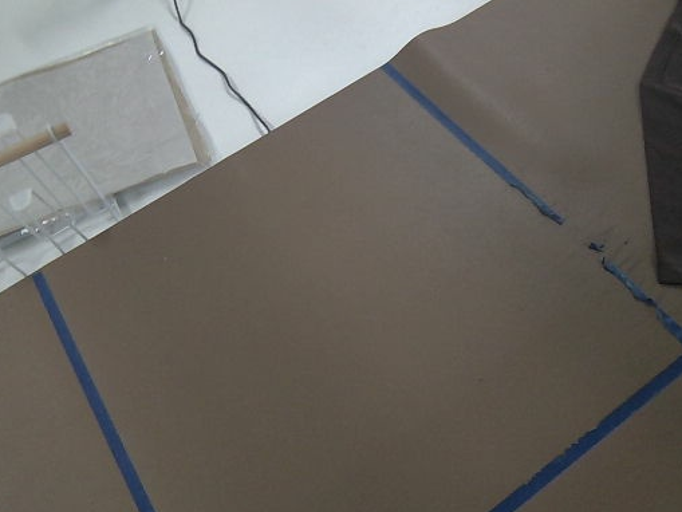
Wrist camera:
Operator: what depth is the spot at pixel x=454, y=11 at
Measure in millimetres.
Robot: 847
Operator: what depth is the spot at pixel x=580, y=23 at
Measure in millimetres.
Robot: 660
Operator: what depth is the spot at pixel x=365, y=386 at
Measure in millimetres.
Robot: 488
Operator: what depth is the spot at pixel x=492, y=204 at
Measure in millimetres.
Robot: 559
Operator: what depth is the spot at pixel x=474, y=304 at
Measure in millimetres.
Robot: 512
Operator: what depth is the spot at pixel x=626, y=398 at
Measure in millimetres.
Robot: 462
